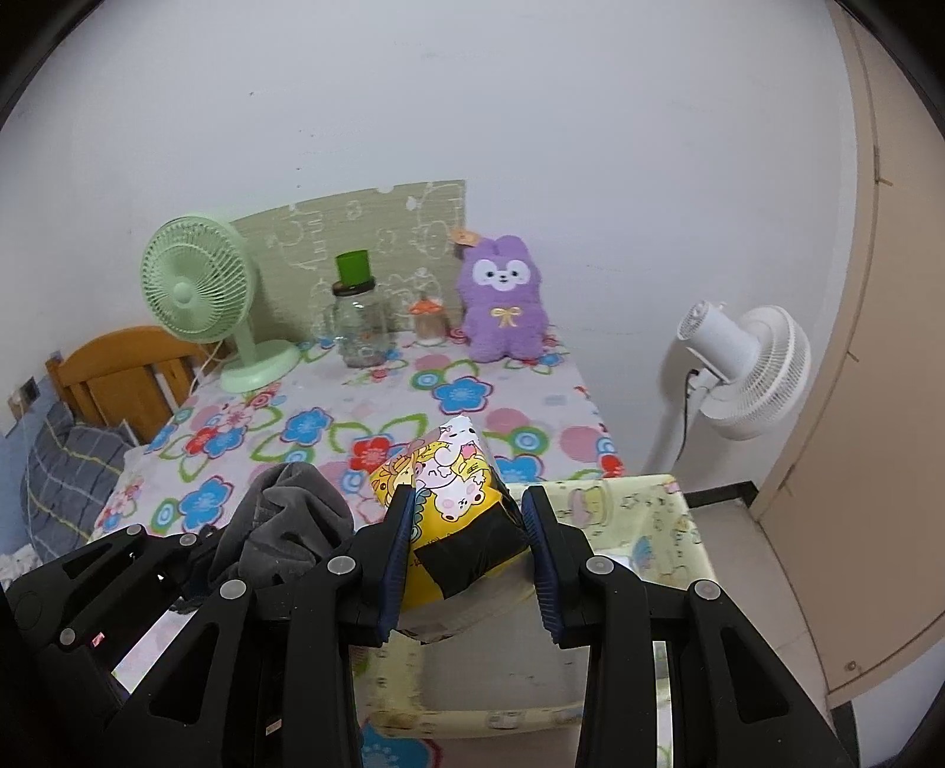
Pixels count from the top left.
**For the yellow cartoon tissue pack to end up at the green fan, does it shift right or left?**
left

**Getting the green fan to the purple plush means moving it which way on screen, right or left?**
right

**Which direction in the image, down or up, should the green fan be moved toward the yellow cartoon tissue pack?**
down

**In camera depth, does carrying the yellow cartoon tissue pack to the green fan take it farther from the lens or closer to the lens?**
farther

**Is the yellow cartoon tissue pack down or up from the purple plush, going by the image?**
down

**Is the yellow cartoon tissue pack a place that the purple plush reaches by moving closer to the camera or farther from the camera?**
closer

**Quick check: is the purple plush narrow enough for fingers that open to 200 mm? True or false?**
true

